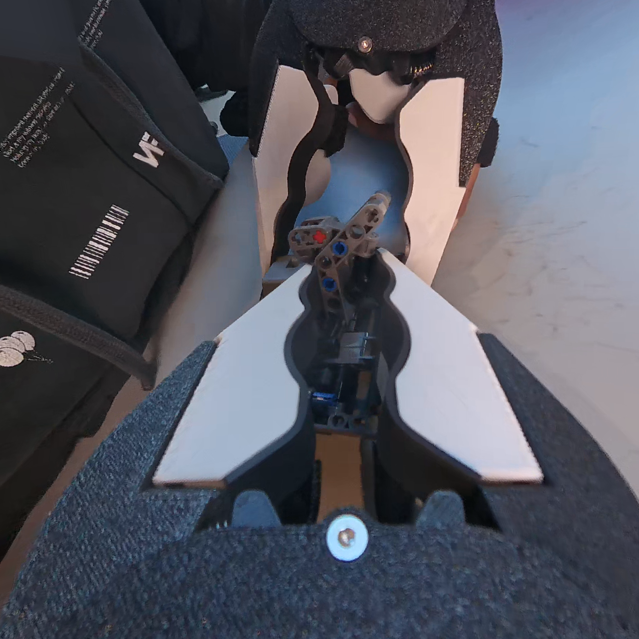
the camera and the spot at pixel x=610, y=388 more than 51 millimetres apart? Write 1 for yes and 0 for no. 1
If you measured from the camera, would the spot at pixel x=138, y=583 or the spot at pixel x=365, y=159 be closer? That's the spot at pixel x=138, y=583.
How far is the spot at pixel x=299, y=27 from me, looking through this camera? Close to 146 millimetres.
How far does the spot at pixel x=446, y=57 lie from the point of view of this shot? It's 132 millimetres away.
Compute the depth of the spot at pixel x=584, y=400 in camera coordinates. Maybe 130 millimetres.
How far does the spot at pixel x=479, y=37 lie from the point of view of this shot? Around 127 millimetres.
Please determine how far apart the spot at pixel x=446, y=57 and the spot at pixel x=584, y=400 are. I get 139 millimetres.
